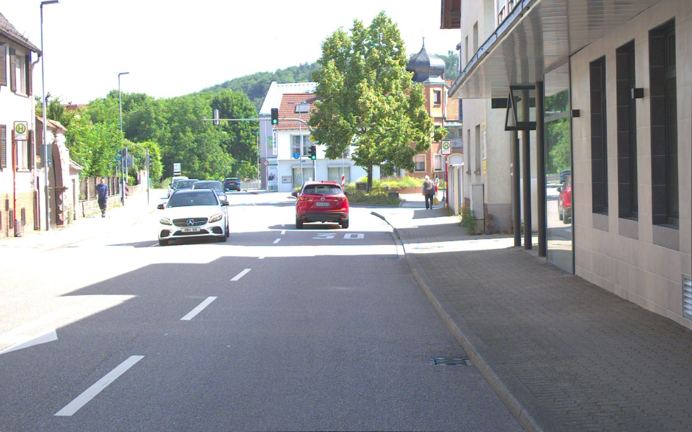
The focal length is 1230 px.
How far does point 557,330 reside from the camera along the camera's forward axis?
12.1m

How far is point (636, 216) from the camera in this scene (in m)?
14.9

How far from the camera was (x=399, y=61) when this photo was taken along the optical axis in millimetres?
72649

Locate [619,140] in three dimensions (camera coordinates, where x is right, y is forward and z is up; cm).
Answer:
(337, 1513, 87)

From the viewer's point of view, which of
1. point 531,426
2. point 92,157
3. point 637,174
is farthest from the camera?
point 92,157

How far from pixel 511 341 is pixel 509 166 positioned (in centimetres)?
2169

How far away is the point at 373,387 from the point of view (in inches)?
371

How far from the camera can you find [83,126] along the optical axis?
5755 cm

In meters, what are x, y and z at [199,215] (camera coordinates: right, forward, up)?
(-3.87, 33.25, -0.11)

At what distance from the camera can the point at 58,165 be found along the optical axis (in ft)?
154

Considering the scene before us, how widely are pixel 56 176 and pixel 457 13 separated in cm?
1646

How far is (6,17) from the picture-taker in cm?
3920

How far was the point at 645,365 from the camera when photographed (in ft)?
31.1

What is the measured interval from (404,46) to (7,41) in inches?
1469

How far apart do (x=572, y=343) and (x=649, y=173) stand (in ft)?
12.7

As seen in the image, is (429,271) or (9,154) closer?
(429,271)

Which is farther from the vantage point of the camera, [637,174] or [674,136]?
[637,174]

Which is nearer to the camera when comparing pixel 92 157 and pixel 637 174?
pixel 637 174

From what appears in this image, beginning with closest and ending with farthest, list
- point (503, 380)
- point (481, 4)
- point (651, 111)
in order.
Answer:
point (503, 380)
point (651, 111)
point (481, 4)

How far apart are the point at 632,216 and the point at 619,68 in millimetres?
1861

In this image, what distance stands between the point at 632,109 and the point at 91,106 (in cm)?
4509

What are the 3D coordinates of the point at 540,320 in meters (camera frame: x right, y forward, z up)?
(2.06, 12.91, -1.13)

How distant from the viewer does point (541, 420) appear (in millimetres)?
7712
